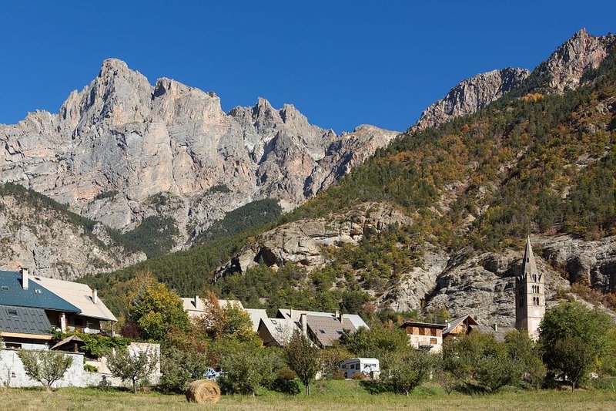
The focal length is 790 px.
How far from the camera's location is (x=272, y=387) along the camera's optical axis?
67.5 meters

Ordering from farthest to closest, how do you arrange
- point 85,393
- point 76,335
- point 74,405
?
point 76,335
point 85,393
point 74,405

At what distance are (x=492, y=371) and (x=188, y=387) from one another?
30591 millimetres

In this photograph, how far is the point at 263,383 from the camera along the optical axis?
66.2 meters

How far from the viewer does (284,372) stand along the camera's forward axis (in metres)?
71.1

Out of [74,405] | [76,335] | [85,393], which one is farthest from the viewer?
[76,335]

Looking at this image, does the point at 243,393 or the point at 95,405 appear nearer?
the point at 95,405

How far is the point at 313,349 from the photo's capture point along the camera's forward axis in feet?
228

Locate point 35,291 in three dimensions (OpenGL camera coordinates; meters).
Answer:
(-24.68, -7.73, -71.81)

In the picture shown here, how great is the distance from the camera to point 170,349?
69.1 meters

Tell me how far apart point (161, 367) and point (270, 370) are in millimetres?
8997

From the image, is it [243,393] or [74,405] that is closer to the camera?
[74,405]

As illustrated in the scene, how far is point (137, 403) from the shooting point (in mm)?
50469

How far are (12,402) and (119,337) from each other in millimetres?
25788

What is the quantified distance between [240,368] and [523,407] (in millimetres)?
21905

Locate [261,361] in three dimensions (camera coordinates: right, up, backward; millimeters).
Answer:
(-3904, -13036, -66562)

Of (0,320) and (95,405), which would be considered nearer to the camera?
(95,405)

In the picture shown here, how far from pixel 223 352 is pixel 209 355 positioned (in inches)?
98.1

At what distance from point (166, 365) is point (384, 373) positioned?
20479mm

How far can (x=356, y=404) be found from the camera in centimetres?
5844

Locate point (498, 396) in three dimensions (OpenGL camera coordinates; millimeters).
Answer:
(16587, -16620, -69125)

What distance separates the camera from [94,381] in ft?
208

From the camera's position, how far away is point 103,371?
217 ft
